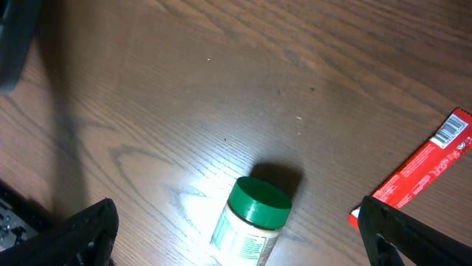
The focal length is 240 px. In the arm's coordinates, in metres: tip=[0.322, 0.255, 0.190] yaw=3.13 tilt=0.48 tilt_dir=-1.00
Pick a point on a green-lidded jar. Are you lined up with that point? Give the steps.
Green-lidded jar: pixel (256, 210)
Where the gripper would land: (280, 157)
Gap right in the picture ≈ -0.016 m
Gap up in the picture ≈ -0.045 m
Picture right, in the arm's axes = (cos(yaw), sin(yaw)) = (cos(3.13), sin(3.13)) = (-1.000, 0.012)
Picture up, in the arm's axes = (-sin(yaw), cos(yaw)) = (-0.012, -1.000)
Move = gap right × picture right + gap up × picture up = -0.016 × (-1.000, 0.012) + (-0.045) × (-0.012, -1.000) = (0.017, 0.045) m
Goal = tip + move = (0.322, 0.255) + (0.017, 0.045) = (0.339, 0.300) m
Distance to move = √(0.017² + 0.045²) = 0.048 m
Lined up (within 0.02 m)? 0.048 ≥ 0.02, so no
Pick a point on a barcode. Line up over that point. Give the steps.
Barcode: pixel (453, 126)
Where the gripper would land: (280, 157)
Gap right in the picture ≈ 0.167 m
Gap up in the picture ≈ 0.038 m
Picture right, in the arm's axes = (cos(yaw), sin(yaw)) = (cos(3.13), sin(3.13)) = (-1.000, 0.012)
Picture up, in the arm's axes = (-sin(yaw), cos(yaw)) = (-0.012, -1.000)
Move = gap right × picture right + gap up × picture up = 0.167 × (-1.000, 0.012) + 0.038 × (-0.012, -1.000) = (-0.167, -0.036) m
Goal = tip + move = (0.322, 0.255) + (-0.167, -0.036) = (0.155, 0.219) m
Distance to move = √((-0.167)² + (-0.036)²) = 0.171 m
Lined up to begin with (within 0.02 m)? 0.171 ≥ 0.02, so no
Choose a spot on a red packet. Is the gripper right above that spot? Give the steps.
Red packet: pixel (450, 143)
Where the gripper would land: (280, 157)
Gap right in the picture ≈ 0.164 m
Gap up in the picture ≈ 0.022 m
Picture right, in the arm's axes = (cos(yaw), sin(yaw)) = (cos(3.13), sin(3.13)) = (-1.000, 0.012)
Picture up, in the arm's axes = (-sin(yaw), cos(yaw)) = (-0.012, -1.000)
Move = gap right × picture right + gap up × picture up = 0.164 × (-1.000, 0.012) + 0.022 × (-0.012, -1.000) = (-0.164, -0.020) m
Goal = tip + move = (0.322, 0.255) + (-0.164, -0.020) = (0.158, 0.235) m
Distance to move = √((-0.164)² + (-0.020)²) = 0.165 m
Lined up (within 0.02 m)? 0.165 ≥ 0.02, so no
